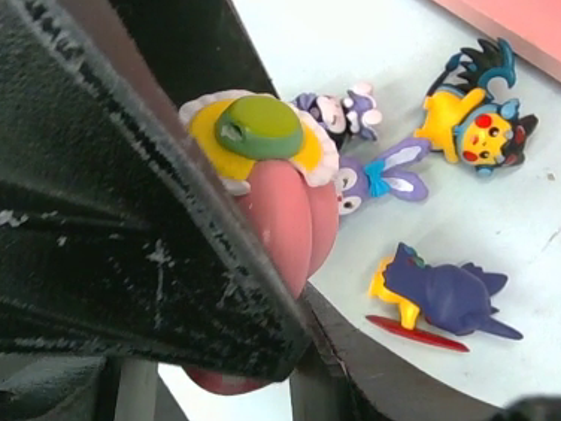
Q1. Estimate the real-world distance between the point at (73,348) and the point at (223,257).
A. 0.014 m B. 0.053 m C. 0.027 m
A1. C. 0.027 m

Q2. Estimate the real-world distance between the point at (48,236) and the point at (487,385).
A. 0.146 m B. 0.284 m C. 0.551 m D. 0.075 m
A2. B. 0.284 m

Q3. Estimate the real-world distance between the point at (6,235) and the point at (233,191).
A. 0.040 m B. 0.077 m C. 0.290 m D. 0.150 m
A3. A. 0.040 m

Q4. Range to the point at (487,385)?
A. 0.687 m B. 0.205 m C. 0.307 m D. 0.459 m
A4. C. 0.307 m

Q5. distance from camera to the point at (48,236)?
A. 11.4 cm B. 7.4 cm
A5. B. 7.4 cm

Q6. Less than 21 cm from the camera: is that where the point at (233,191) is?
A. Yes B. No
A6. A. Yes

